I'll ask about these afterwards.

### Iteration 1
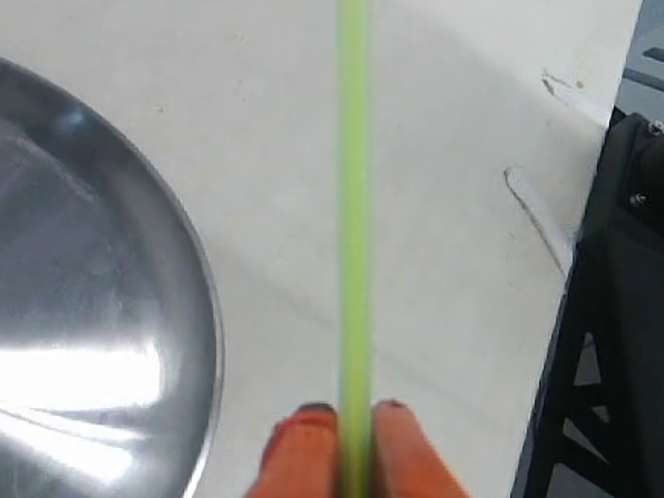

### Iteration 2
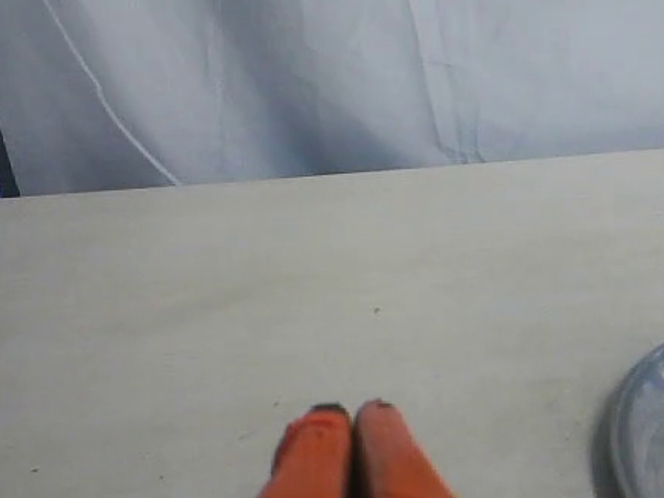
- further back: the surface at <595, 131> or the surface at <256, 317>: the surface at <595, 131>
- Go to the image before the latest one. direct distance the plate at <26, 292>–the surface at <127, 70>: 120 millimetres
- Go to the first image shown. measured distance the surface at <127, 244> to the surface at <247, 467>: 97 millimetres
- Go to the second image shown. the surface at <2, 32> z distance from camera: 645 millimetres
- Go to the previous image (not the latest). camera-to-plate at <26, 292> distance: 272 millimetres
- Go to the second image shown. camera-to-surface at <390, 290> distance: 505 millimetres
